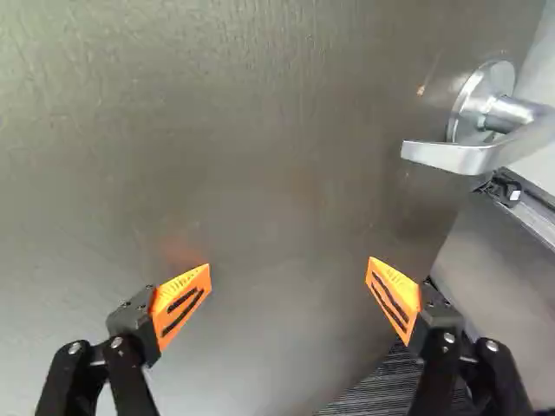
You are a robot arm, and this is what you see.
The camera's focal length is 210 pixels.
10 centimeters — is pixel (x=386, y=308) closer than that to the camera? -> No.
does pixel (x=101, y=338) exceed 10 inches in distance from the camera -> No.
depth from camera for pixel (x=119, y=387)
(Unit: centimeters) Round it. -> 8
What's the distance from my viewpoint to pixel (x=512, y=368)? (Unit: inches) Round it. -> 3
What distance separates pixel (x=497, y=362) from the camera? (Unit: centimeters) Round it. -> 9
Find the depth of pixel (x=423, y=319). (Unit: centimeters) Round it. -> 11
